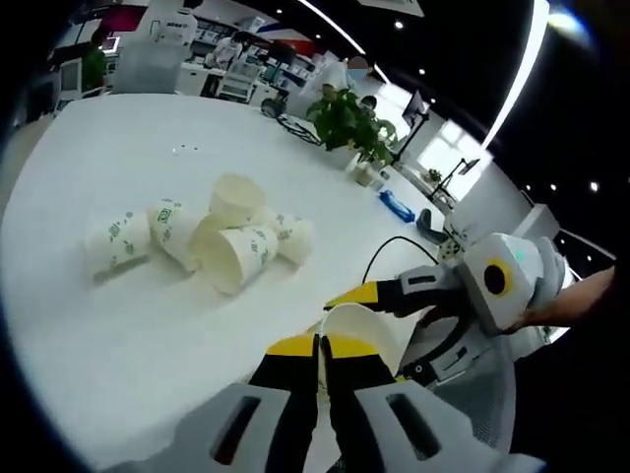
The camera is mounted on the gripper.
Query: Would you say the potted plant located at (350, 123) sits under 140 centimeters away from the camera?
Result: yes
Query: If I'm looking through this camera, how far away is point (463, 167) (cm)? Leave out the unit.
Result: 245.2
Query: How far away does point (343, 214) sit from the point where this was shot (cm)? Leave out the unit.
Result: 54.1
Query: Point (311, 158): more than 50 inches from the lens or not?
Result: no
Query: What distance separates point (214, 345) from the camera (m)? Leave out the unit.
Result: 0.175
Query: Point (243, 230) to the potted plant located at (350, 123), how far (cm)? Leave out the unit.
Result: 60.7
